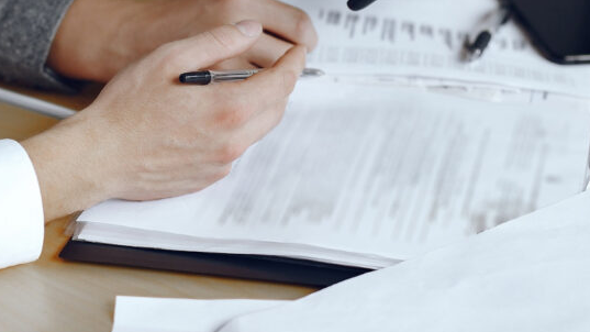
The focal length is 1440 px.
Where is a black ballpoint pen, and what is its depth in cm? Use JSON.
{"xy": [231, 75], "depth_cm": 82.8}
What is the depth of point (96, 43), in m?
0.920
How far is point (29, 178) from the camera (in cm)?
77.2
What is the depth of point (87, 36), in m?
0.923
